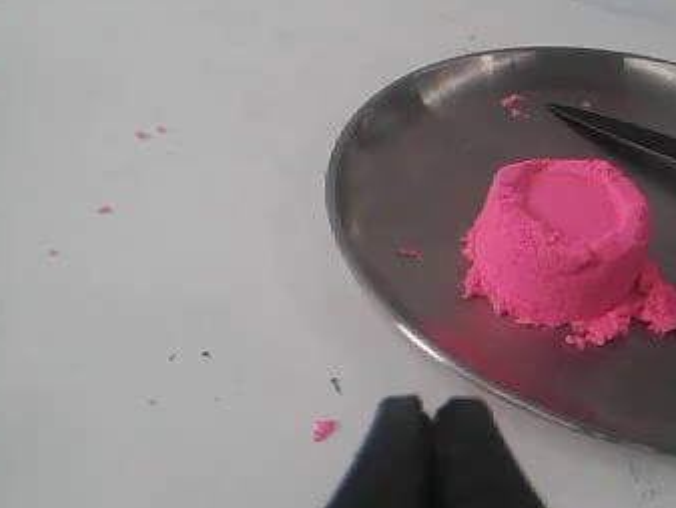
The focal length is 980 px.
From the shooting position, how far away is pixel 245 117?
0.490 m

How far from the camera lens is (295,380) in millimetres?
350

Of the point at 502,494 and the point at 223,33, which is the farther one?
the point at 223,33

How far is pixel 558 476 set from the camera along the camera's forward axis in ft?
1.061

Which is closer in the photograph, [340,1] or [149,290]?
[149,290]

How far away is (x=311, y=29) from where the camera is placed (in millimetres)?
574

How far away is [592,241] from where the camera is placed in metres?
0.360

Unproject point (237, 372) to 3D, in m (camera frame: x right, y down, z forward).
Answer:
(-0.035, 0.041, 0.352)

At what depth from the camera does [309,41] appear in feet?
1.843

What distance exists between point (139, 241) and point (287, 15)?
0.234m

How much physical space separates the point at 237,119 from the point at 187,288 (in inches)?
5.10

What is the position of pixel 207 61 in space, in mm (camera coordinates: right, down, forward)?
(-70, -103, 532)

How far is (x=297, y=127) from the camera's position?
48.5 cm

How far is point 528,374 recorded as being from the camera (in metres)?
0.355

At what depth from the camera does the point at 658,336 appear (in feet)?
1.232

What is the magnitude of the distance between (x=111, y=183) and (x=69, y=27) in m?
0.155

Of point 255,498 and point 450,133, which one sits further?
point 450,133

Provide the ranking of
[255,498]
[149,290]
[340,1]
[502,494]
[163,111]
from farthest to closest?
[340,1], [163,111], [149,290], [255,498], [502,494]

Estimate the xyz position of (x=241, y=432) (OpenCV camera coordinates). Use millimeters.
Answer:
(-31, 58, 330)

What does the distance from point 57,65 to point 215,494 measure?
0.286 m

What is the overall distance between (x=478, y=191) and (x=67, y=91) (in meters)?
0.211

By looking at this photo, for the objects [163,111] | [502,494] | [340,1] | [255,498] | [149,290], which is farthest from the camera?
[340,1]

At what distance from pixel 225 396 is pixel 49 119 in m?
0.198
